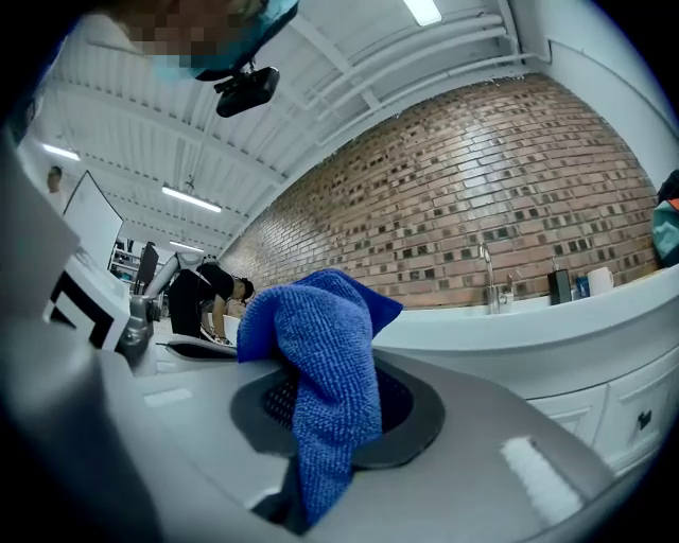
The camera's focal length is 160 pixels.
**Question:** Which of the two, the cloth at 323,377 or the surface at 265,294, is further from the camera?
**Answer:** surface at 265,294

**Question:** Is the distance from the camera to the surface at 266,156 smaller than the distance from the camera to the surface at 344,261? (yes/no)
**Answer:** no

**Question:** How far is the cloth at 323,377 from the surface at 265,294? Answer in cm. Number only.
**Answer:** 5.0

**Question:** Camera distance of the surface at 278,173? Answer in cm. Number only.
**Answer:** 221.5

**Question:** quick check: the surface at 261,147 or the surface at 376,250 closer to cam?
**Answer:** surface at 376,250

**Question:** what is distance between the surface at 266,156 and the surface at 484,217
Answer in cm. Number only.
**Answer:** 260.4

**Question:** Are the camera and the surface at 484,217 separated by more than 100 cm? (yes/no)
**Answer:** no

